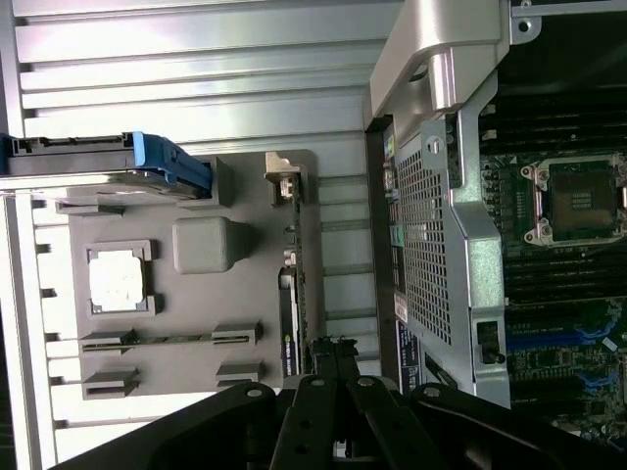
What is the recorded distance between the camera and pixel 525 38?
0.18 meters

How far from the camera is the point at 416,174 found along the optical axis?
9.47 inches

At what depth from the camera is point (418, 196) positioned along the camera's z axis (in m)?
0.24

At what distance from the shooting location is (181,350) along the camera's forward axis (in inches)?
13.28

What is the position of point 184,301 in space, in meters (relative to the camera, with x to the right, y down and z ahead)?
(-0.112, 0.054, 0.336)

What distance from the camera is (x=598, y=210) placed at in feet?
1.07

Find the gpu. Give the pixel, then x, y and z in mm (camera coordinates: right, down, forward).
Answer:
(296, 275), at (-11, 25, 265)

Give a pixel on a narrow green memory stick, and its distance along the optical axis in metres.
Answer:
(162, 339), 0.330 metres

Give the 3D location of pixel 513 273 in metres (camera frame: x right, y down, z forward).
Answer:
(0.171, 0.029, 0.327)

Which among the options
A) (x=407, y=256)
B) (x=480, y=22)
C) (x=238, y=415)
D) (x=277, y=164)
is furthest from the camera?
(x=407, y=256)

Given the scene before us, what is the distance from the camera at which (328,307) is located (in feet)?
1.13

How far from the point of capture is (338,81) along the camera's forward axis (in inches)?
13.22

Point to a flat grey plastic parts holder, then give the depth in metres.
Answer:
[197,305], 0.337 metres

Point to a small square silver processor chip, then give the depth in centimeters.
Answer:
(116, 279), 31.9 centimeters

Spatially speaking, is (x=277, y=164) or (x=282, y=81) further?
(x=282, y=81)

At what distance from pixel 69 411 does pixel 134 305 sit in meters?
0.12

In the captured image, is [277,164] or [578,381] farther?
[578,381]

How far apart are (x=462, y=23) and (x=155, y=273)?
29.1cm

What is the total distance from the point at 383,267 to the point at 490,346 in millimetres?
153

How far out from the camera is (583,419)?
33.3 centimetres

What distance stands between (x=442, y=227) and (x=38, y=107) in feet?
1.17
